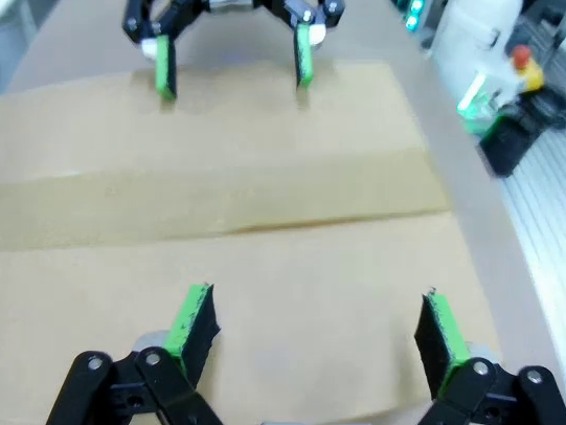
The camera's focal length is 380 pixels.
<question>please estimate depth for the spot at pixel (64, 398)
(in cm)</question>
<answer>Around 7.5 cm</answer>
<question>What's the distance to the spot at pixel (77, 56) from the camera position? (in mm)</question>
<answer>Around 444 mm</answer>
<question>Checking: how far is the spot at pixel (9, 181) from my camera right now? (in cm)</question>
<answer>Around 20.7 cm</answer>
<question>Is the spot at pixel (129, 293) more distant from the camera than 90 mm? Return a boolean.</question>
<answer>True</answer>
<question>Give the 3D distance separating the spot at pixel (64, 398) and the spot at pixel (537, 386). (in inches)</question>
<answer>Around 4.8 in</answer>
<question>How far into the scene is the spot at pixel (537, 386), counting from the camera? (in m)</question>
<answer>Around 0.079 m</answer>
